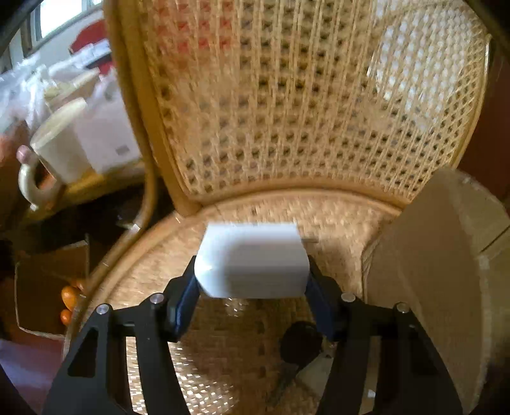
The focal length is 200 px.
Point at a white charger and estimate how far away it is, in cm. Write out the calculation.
Pixel: (241, 260)
Edge pixels: (195, 260), (308, 260)
Size in the image = 308 - 195 = 113 px
True size ≈ 6.0 cm
Depth = focal length × true size / size in the image = 200 × 6.0 / 113 = 10.6 cm
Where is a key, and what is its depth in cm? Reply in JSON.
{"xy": [302, 340], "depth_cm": 11.2}
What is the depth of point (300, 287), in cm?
10.0
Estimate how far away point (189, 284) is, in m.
0.086
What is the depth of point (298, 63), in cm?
10.5
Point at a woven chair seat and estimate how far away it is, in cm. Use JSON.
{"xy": [227, 360], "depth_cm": 10.5}
